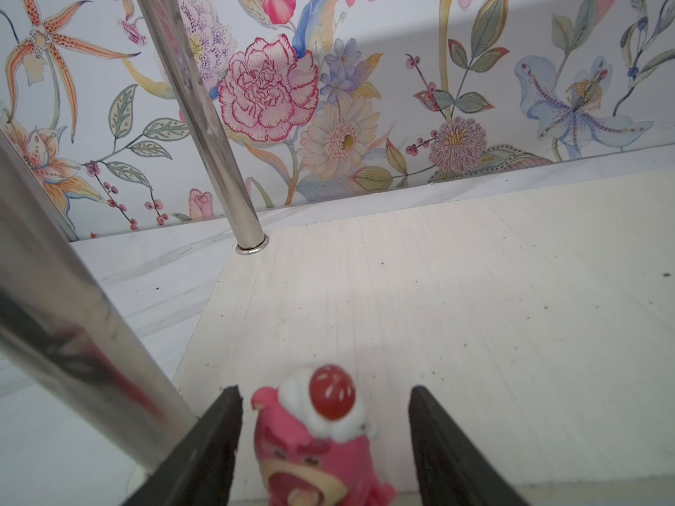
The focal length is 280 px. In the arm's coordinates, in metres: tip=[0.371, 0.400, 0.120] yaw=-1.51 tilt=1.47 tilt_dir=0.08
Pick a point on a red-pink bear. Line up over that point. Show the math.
Red-pink bear: at (313, 456)
Where the gripper would land: (319, 400)
Gap right in the picture ≈ -0.001 m
Gap up in the picture ≈ -0.016 m
Picture right, in the arm's axes = (cos(yaw), sin(yaw)) = (cos(-1.51), sin(-1.51)) = (0.061, -0.998)
Picture up, in the arm's axes = (-sin(yaw), cos(yaw)) = (0.998, 0.061)
Move = gap right × picture right + gap up × picture up = -0.001 × (0.061, -0.998) + (-0.016) × (0.998, 0.061) = (-0.016, 0.000) m
Target = tip + move = (0.371, 0.400) + (-0.016, 0.000) = (0.355, 0.400) m
Distance to move = √((-0.016)² + 0.000²) = 0.016 m
Already lined up (within 0.02 m)? 0.016 < 0.02, so yes
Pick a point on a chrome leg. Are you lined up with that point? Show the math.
Chrome leg: at (37, 306)
Where the gripper would land: (319, 400)
Gap right in the picture ≈ -0.066 m
Gap up in the picture ≈ 0.003 m
Picture right, in the arm's axes = (cos(yaw), sin(yaw)) = (cos(-1.51), sin(-1.51)) = (0.061, -0.998)
Picture up, in the arm's axes = (-sin(yaw), cos(yaw)) = (0.998, 0.061)
Move = gap right × picture right + gap up × picture up = -0.066 × (0.061, -0.998) + 0.003 × (0.998, 0.061) = (-0.001, 0.066) m
Target = tip + move = (0.371, 0.400) + (-0.001, 0.066) = (0.370, 0.466) m
Distance to move = √((-0.001)² + 0.066²) = 0.066 m
Lined up (within 0.02 m)? 0.066 ≥ 0.02, so no
